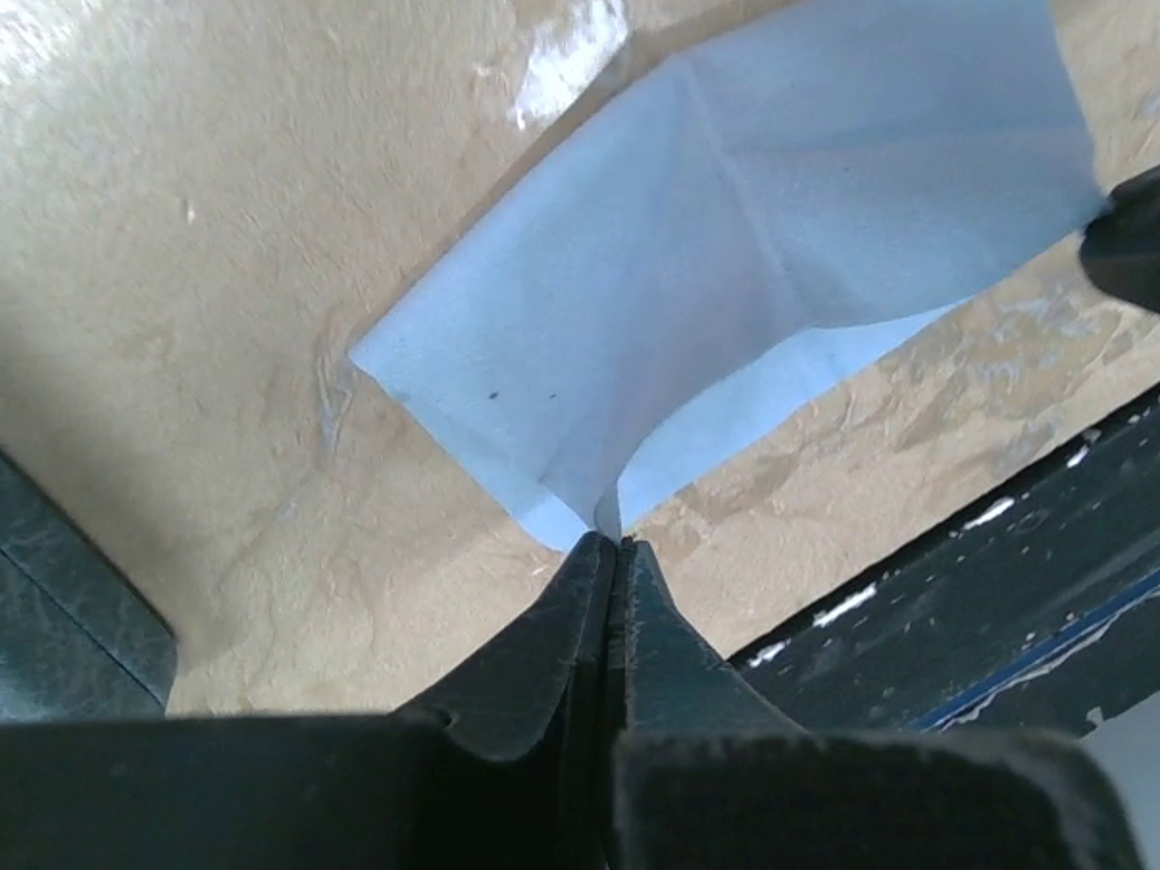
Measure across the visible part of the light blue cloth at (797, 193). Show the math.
Actual span ≈ 13.3 cm
Endpoints: (435, 436), (1051, 25)
Apparent span = √((1051 − 435)² + (436 − 25)²) = 741 px
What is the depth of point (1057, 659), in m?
0.238
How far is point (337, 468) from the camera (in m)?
0.157
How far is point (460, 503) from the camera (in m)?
0.168
